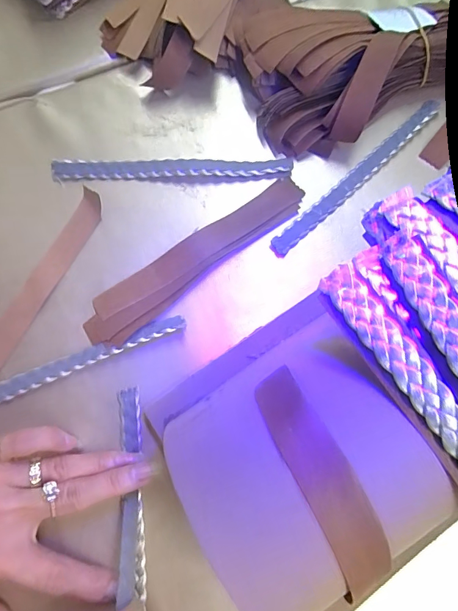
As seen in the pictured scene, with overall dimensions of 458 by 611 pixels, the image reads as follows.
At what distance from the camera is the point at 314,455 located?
0.15m

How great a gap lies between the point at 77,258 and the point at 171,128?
0.12 meters

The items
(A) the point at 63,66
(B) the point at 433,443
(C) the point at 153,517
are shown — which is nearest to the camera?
(B) the point at 433,443

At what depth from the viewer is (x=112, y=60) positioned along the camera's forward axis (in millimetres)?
324

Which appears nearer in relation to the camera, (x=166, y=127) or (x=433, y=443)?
(x=433, y=443)

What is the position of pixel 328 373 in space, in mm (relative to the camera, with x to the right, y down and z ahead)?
(42, 29, 172)

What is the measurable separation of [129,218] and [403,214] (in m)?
0.19

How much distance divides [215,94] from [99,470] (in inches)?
10.95

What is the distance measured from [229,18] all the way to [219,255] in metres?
0.18

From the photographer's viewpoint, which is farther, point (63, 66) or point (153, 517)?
point (63, 66)

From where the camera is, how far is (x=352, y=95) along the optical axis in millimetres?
269

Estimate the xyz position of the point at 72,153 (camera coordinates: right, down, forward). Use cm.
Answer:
(-11.5, -11.2, 29.7)

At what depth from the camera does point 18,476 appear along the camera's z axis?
0.738ft

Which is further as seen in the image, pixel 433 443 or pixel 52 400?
pixel 52 400

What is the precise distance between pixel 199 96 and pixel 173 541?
0.31 meters

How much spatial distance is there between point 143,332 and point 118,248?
0.220 feet

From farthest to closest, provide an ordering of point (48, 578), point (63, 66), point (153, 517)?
point (63, 66) > point (153, 517) > point (48, 578)

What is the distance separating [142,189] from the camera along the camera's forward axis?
11.62 inches

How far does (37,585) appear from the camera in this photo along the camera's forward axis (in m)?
0.21

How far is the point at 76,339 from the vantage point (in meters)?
0.27

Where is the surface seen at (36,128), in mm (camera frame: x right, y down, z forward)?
(-147, -135, 307)

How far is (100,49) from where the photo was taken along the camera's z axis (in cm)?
32.5

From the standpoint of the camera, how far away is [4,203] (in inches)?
11.50
